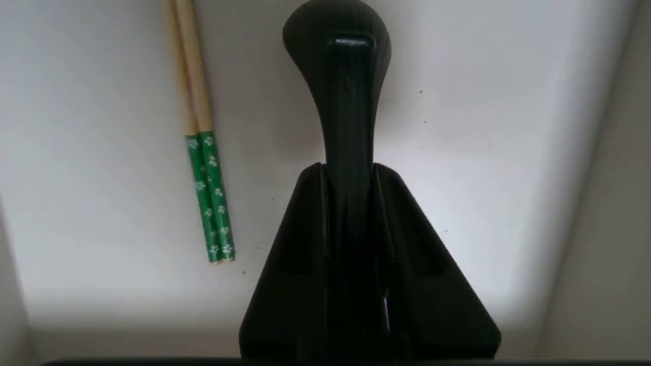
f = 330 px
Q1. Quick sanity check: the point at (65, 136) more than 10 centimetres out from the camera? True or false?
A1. true

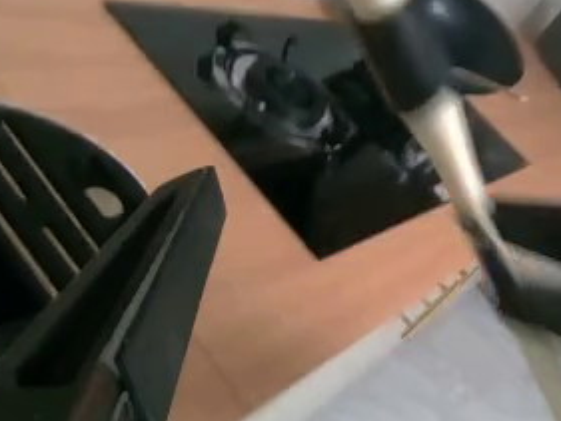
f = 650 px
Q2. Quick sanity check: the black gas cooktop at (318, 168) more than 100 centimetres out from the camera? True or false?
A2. false

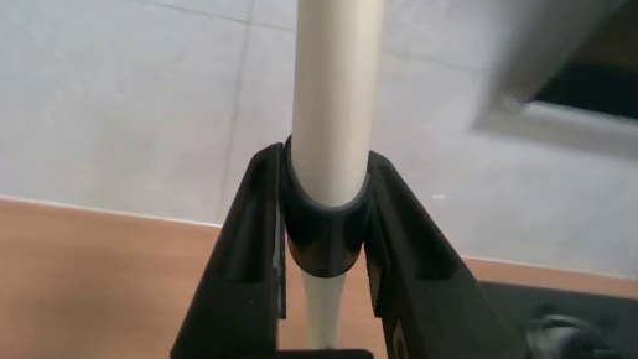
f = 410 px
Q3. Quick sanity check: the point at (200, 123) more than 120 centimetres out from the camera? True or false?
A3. false

